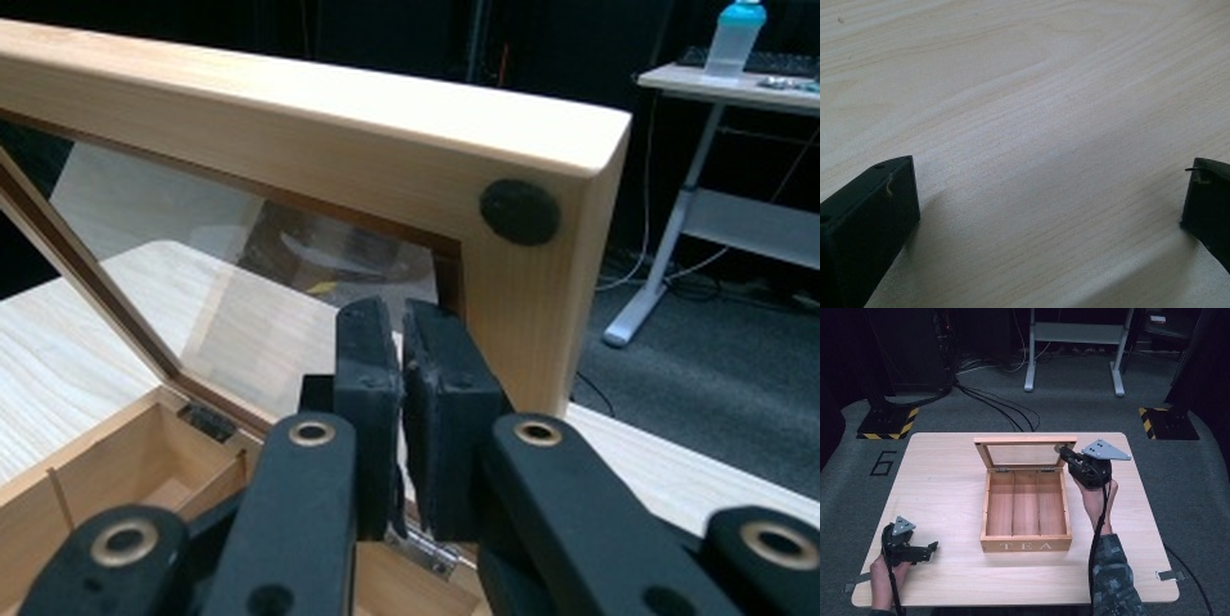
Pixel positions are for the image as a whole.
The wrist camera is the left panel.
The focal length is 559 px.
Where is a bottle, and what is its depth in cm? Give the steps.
Pixel: (733, 36)
Edges: (715, 29), (753, 47)
Size in the image = sqrt((753 - 715)^2 + (47 - 29)^2) = 42 px
True size ≈ 8.9 cm
Distance = focal length * true size / size in the image = 559 * 8.9 / 42 = 118.5 cm
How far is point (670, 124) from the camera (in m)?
1.78
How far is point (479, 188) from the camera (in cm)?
7.9
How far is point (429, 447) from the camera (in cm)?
7.8
